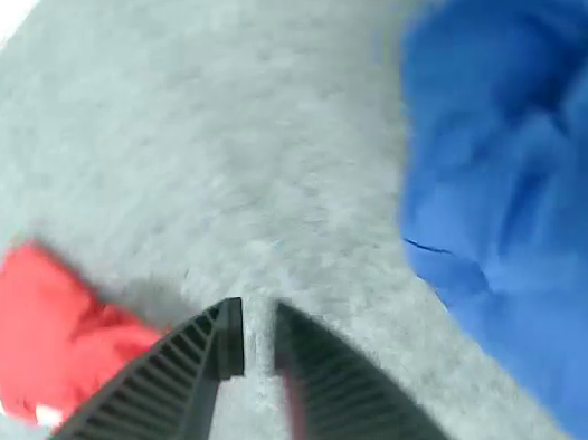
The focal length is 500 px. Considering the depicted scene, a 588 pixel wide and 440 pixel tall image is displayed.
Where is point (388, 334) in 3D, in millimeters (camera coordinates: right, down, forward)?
(53, 64, 284)

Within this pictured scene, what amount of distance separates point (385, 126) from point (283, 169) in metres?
0.064

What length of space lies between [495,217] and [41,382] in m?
0.306

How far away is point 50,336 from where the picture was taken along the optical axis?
1.106 feet

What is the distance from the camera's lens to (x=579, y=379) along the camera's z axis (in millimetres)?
252

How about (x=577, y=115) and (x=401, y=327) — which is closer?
(x=577, y=115)

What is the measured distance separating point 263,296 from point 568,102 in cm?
19.0

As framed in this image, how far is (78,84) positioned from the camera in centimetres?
35.4

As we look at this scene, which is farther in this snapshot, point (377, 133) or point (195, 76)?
point (195, 76)

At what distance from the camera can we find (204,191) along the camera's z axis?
1.058ft

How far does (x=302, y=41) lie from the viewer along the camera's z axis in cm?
29.1

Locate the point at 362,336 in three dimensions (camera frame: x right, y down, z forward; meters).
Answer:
(0.039, 0.067, 0.290)

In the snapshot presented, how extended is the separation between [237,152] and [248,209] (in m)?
0.036

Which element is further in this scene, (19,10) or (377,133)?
(19,10)

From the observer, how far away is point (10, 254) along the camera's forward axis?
1.204 feet

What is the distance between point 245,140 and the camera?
309 mm

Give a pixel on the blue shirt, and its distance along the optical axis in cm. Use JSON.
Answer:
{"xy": [521, 182], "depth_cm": 20.2}

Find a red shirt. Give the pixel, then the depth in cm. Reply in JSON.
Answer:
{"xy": [45, 336], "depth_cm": 34.1}

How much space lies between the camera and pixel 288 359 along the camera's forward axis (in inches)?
4.26
